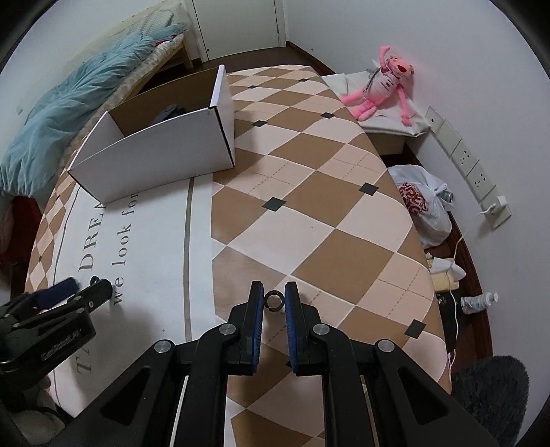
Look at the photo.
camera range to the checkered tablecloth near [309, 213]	0.166 m.
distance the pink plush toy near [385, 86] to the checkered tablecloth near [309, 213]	0.744 m.
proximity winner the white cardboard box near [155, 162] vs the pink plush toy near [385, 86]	The white cardboard box.
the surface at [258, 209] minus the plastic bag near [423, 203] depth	-0.283 m.
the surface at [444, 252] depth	0.550 m.
